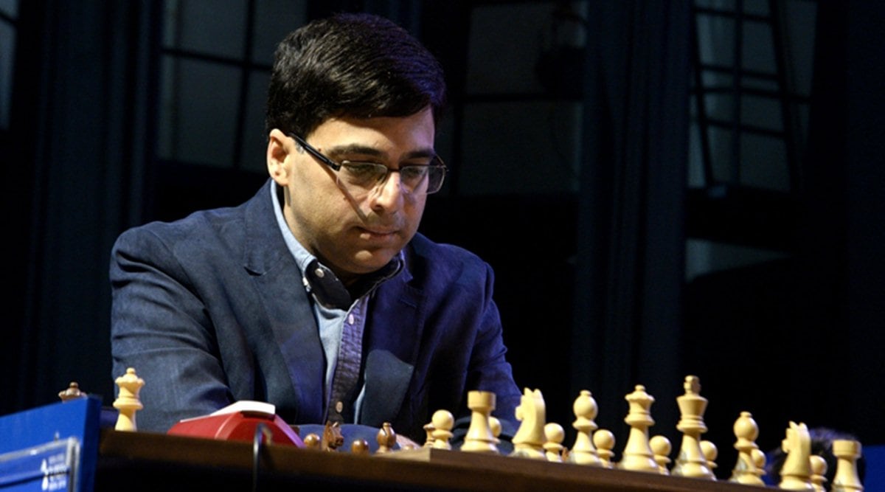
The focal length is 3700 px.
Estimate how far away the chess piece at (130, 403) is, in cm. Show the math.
Endpoints: (130, 367), (125, 431)
Real span ≈ 5.7 cm
Apparent span = √((130 − 125)² + (431 − 367)²) = 64 px
Distance from the camera = focal length × real span ÷ apparent span = 3700 × 5.7 ÷ 64 = 329.5 cm
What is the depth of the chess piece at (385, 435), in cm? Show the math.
Endpoints: (385, 422), (385, 452)
Real span ≈ 2.7 cm
Apparent span = 452 − 422 = 30 px
Distance from the camera = focal length × real span ÷ apparent span = 3700 × 2.7 ÷ 30 = 333.0 cm
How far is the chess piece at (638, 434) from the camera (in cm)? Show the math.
Endpoints: (639, 384), (639, 471)
Real span ≈ 7.9 cm
Apparent span = 471 − 384 = 87 px
Distance from the camera = focal length × real span ÷ apparent span = 3700 × 7.9 ÷ 87 = 336.0 cm
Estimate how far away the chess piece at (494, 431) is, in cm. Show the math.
Endpoints: (489, 416), (498, 443)
Real span ≈ 2.6 cm
Apparent span = √((498 − 489)² + (443 − 416)²) = 28 px
Distance from the camera = focal length × real span ÷ apparent span = 3700 × 2.6 ÷ 28 = 343.6 cm
